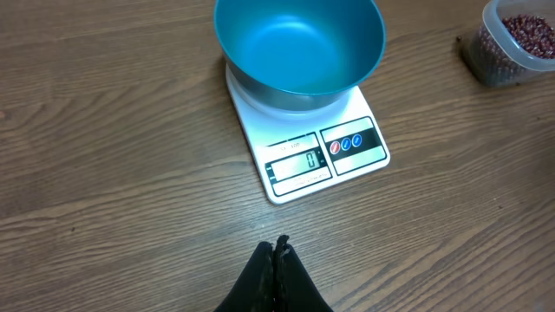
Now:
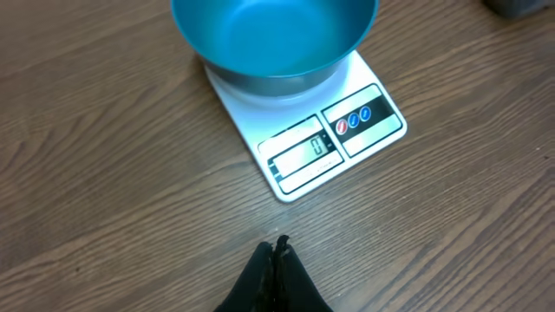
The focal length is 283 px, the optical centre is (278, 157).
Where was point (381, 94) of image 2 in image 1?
[373, 127]
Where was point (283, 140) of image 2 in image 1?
[282, 149]
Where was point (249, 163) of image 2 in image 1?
[248, 163]
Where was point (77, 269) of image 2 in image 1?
[73, 229]
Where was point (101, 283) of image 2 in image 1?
[92, 246]
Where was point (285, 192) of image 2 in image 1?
[277, 195]
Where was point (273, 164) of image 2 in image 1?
[270, 168]
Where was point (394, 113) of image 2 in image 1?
[381, 144]
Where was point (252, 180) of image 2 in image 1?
[248, 179]
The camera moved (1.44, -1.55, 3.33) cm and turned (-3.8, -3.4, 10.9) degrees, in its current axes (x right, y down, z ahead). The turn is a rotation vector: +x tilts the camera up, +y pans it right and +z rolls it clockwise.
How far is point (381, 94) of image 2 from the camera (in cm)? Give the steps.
Same point in image 1: (373, 127)
Lens distortion: small
With the camera's turn undone = (373, 127) rotated by (3.8, 3.4, -10.9) degrees = (384, 87)
Disparity in y = 87 - 94 = -7 px, too small to triangulate
Estimated depth ≈ 28.8 cm
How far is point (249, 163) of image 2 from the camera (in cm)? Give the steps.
Same point in image 1: (248, 163)
Lens distortion: small
With the camera's turn undone = (248, 163) rotated by (3.8, 3.4, -10.9) degrees = (265, 148)
Disparity in x = 265 - 249 = 16 px
Pixels from centre = 265 - 278 = -13 px
Depth = (focal length · move right - pixels from centre · move ahead) / disparity = (283 · 1.44 - (-13) · 3.33) / 16 = (407.52 - (-43.29)) / 16 = 450.81 / 16 = 28.2 cm
